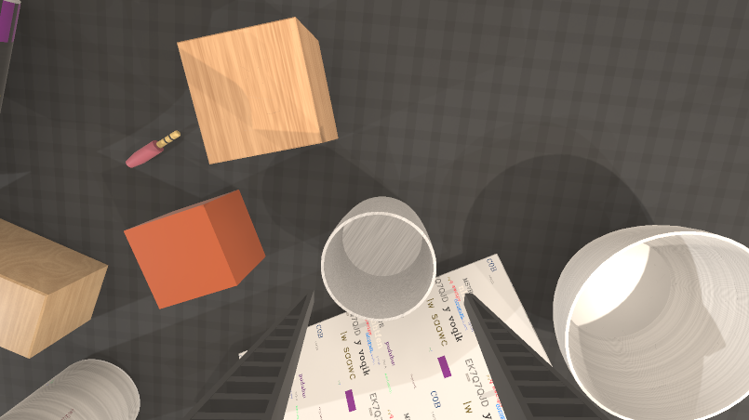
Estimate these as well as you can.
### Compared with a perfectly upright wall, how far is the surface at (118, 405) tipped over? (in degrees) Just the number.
0

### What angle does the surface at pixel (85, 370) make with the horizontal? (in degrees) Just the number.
90

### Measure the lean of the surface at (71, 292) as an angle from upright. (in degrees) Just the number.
0

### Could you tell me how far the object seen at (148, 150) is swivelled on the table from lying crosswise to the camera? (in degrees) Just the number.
30

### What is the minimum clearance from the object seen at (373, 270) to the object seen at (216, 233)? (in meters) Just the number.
0.043

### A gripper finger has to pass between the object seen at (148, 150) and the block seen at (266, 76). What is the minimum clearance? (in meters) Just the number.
0.034

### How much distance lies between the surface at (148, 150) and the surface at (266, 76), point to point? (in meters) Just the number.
0.096

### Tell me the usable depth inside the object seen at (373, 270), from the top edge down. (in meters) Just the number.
0.045

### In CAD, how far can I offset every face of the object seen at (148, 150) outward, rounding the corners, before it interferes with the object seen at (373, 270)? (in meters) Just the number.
0.099

